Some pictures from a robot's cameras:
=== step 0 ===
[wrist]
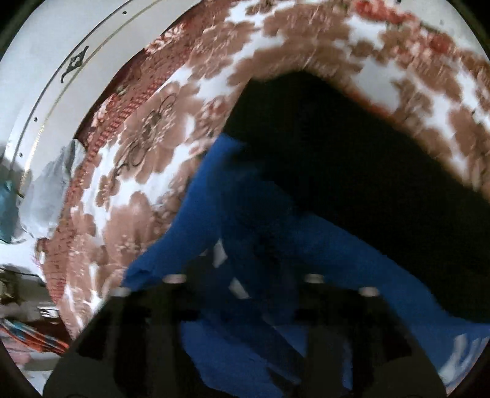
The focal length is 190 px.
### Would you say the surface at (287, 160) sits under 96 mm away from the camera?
No

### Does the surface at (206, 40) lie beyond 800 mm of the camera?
No

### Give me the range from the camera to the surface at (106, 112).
Approx. 377 mm

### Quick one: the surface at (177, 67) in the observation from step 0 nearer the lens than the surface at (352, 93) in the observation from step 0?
No

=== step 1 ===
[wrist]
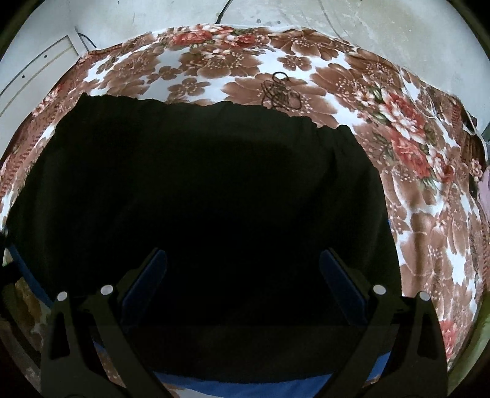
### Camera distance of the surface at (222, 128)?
Approx. 174 mm

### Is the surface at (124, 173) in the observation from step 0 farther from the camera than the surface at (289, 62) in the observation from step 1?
No

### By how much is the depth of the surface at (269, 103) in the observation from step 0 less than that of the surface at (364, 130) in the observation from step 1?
99 mm

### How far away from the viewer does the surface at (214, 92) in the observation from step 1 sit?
Approx. 305 mm

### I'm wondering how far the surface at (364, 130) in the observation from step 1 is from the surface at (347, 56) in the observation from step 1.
Approx. 306 mm

